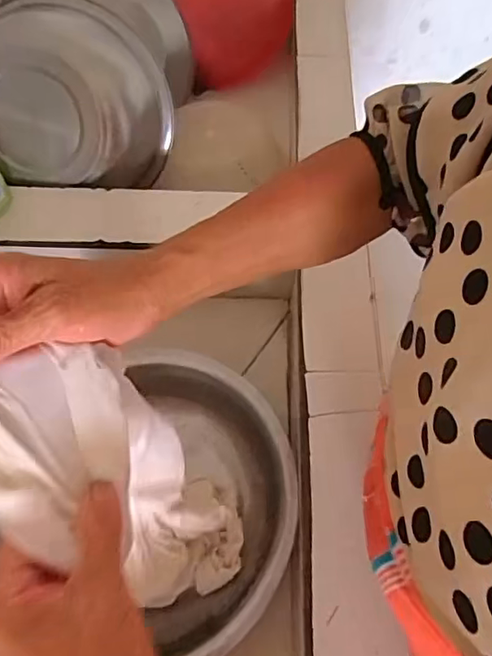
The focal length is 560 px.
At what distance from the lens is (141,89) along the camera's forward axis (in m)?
0.827

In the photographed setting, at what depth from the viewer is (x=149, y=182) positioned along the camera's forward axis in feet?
3.033

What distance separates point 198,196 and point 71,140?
218 mm

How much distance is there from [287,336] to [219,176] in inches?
12.61

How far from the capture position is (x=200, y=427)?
2.464 ft

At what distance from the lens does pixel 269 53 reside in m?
1.181

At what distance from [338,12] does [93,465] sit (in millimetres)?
1379

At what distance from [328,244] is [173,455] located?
23.5 centimetres

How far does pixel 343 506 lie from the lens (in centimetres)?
59.9

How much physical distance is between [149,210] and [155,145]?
165 millimetres

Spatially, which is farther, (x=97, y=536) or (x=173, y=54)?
(x=173, y=54)

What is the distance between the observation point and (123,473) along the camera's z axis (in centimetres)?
33.5

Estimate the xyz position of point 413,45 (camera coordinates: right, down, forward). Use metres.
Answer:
(0.466, -0.790, 1.438)

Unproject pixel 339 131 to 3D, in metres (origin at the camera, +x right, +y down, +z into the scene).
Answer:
(0.184, -0.388, 1.040)

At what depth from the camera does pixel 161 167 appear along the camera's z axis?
0.922 m

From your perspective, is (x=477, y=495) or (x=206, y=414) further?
(x=206, y=414)

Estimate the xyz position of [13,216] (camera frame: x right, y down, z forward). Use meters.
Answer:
(-0.314, -0.156, 0.767)

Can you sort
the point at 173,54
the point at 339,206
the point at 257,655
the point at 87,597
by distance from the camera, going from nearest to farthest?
the point at 87,597 → the point at 339,206 → the point at 257,655 → the point at 173,54

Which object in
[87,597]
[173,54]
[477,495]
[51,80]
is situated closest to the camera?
[477,495]

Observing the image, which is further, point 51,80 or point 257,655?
point 51,80

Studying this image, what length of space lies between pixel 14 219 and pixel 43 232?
4.2cm

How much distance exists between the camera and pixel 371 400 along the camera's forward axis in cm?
65.6

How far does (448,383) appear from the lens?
0.822 feet
